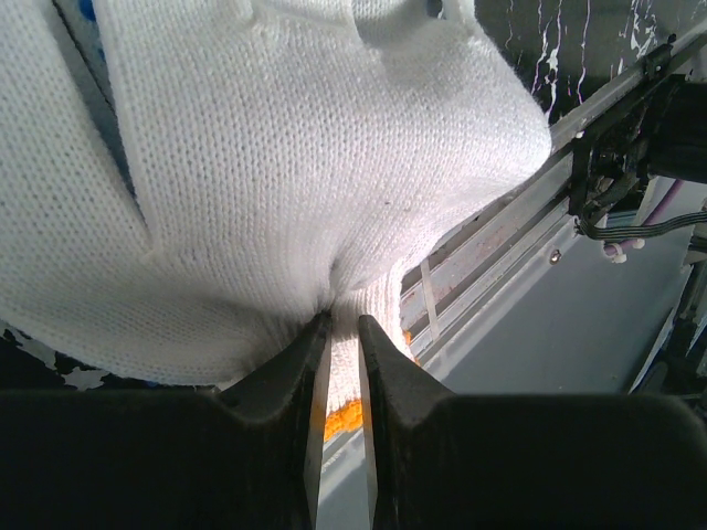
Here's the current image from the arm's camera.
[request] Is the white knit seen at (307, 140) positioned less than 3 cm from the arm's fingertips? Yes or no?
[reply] no
